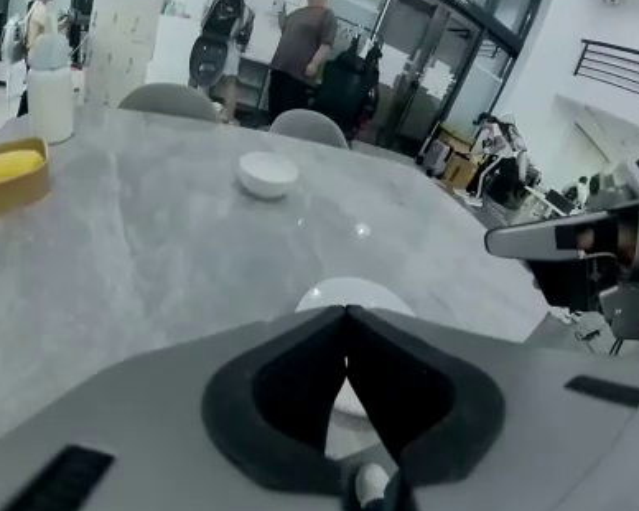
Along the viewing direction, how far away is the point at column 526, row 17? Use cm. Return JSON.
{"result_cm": 210.4}
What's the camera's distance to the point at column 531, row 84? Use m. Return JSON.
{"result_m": 2.672}
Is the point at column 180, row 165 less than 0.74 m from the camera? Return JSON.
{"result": true}
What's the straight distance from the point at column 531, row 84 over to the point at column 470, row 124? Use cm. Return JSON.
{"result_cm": 134.7}
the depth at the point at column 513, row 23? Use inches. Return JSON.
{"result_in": 88.1}
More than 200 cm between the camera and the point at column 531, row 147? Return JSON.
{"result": true}
